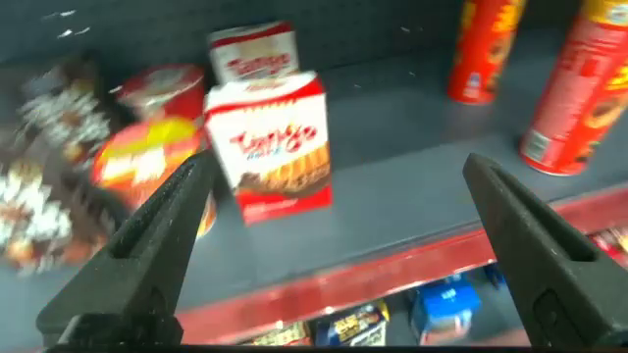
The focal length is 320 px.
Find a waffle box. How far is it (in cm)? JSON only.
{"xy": [265, 113], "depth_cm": 26.5}
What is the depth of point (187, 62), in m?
0.430
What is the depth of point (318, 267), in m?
0.307
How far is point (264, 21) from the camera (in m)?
0.432
